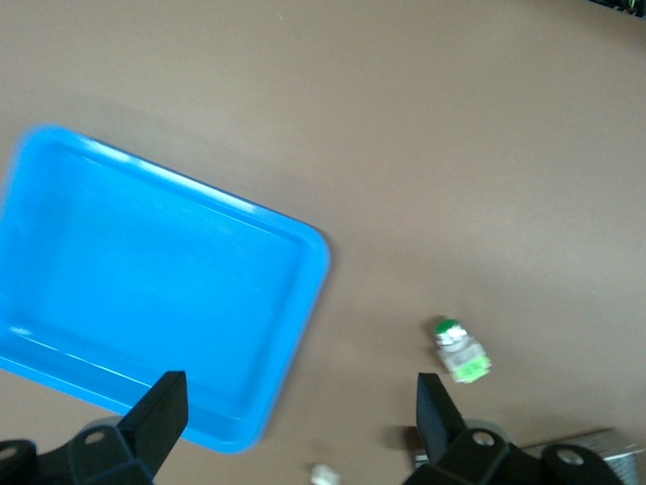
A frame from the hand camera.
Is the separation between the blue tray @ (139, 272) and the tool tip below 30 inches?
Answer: Yes
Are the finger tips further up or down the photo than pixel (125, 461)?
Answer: Up
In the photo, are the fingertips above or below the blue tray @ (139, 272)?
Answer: Below
